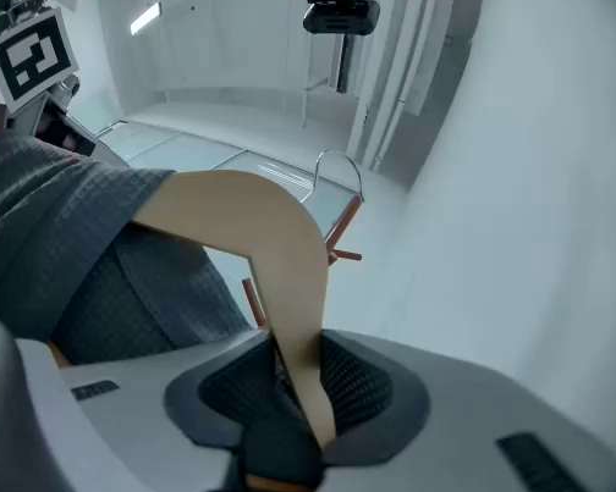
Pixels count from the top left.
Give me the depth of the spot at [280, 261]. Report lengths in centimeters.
10.1 cm.
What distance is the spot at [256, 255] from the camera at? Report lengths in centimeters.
9.7 cm.
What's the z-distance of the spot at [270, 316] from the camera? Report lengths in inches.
3.9 in.
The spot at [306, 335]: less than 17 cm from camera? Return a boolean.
True
